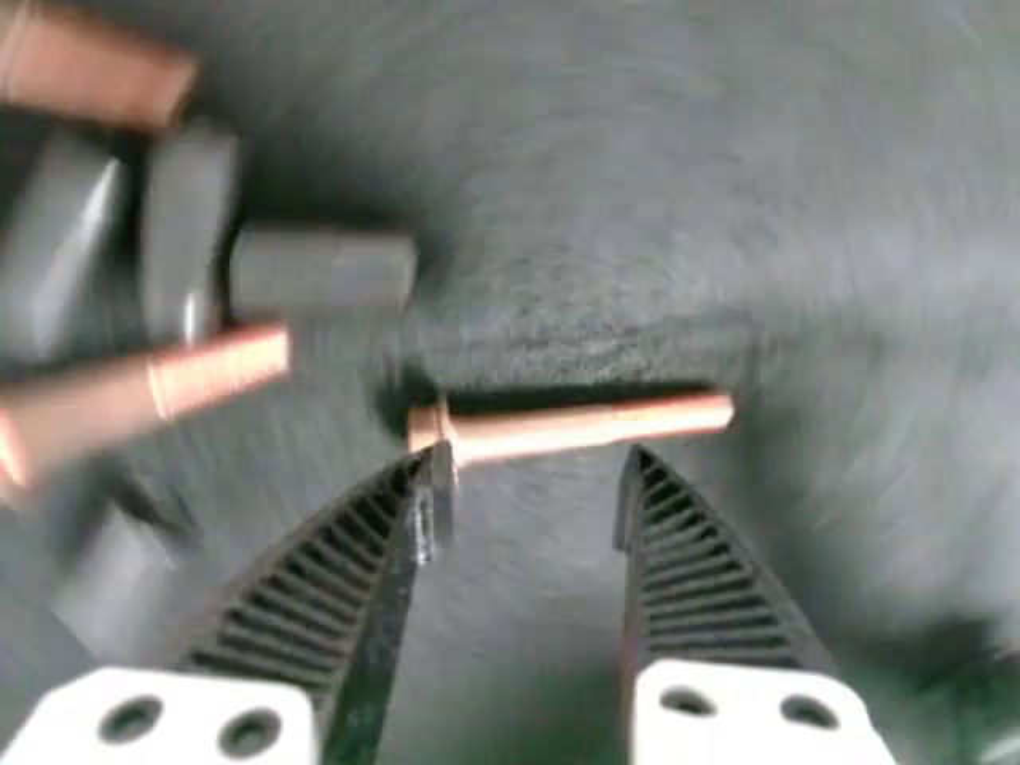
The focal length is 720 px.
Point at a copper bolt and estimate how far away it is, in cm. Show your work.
Location: (521, 434)
Endpoints: (408, 435), (723, 426)
Apparent size = sqrt((723 - 408)^2 + (435 - 426)^2) = 315 px
Actual size: about 7.1 cm
Distance = focal length * actual size / apparent size = 720 * 7.1 / 315 = 16.2 cm
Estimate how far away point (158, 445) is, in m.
0.166
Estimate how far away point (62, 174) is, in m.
0.131
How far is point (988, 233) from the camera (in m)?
0.146
